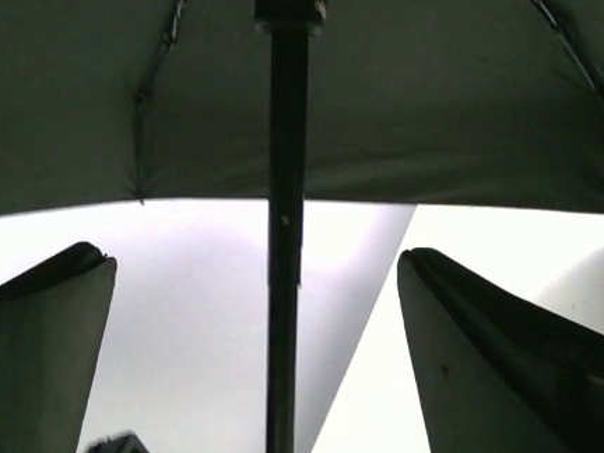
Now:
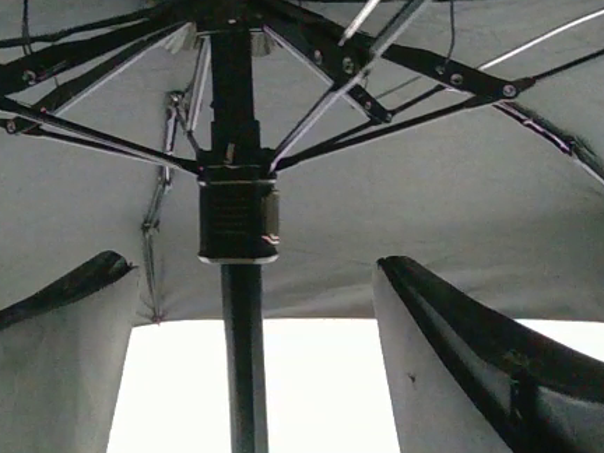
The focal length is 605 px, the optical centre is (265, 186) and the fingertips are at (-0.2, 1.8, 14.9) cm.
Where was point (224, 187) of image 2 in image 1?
out of view
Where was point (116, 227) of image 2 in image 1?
[111, 94]
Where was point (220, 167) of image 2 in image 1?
out of view
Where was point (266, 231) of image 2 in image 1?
out of view
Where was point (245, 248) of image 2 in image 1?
[299, 13]
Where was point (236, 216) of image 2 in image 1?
out of view
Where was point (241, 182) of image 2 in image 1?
out of view
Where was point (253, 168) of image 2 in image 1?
out of view
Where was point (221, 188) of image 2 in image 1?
out of view
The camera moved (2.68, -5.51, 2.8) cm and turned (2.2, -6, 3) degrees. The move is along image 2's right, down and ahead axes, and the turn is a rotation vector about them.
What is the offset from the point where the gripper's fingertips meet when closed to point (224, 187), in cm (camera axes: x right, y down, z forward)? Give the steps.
Same point in image 1: out of view, so can't triangulate
Depth by eye ~ 15.0 cm
Right of the camera = (x - centre x) * depth / focal length = (224 - 265) * 15.0 / 605 = -1.0 cm
Down from the camera = (y - centre y) * depth / focal length = (187 - 186) * 15.0 / 605 = 0.0 cm
From the fingertips = (right, down, depth) - fingertips = (-1.0, 0.0, 15.0) - (-0.2, 1.8, 14.9) = (-0.8, -1.8, 0.1) cm
Would the fingertips close on that exact spot? maybe
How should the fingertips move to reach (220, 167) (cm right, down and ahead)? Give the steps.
Same point in image 1: out of view, so can't triangulate
Depth by eye ~ 15.1 cm
Right of the camera = (x - centre x) * depth / focal length = (220 - 265) * 15.1 / 605 = -1.1 cm
Down from the camera = (y - centre y) * depth / focal length = (167 - 186) * 15.1 / 605 = -0.5 cm
From the fingertips = (right, down, depth) - fingertips = (-1.1, -0.5, 15.1) - (-0.2, 1.8, 14.9) = (-0.9, -2.3, 0.2) cm
Would the fingertips close on that exact spot? no
